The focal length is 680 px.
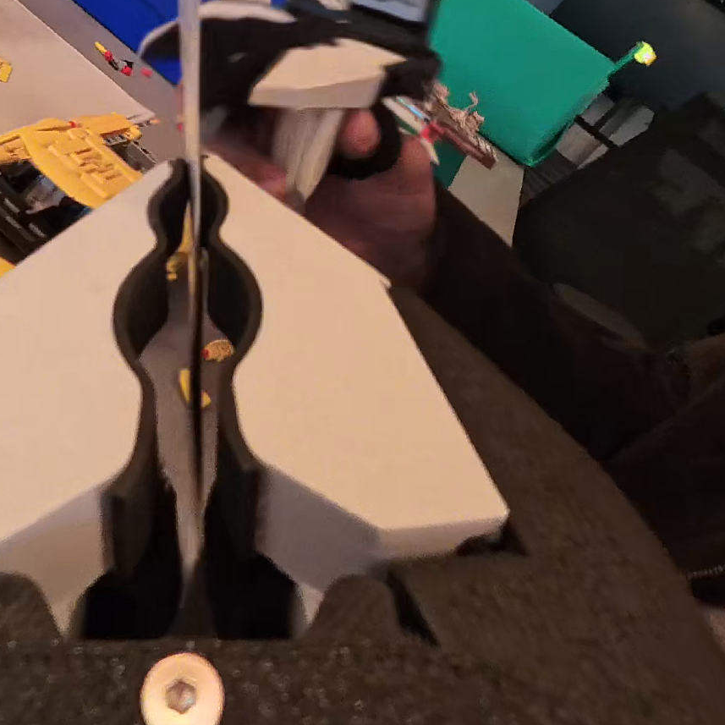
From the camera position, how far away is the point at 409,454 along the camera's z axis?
7.9 cm

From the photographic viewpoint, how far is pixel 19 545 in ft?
0.21

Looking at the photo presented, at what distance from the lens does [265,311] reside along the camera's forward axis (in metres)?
0.09

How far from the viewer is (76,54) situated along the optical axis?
0.53 metres

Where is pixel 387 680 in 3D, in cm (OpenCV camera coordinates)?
(0.1, 2.3, 5.8)

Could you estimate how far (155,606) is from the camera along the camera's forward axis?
10.56 inches

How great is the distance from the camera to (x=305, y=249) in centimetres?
10.3

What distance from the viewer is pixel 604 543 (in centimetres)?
7.6

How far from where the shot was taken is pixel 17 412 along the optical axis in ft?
0.24

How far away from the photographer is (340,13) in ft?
1.03

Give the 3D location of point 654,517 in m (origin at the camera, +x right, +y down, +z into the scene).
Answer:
(0.132, 0.067, 0.394)
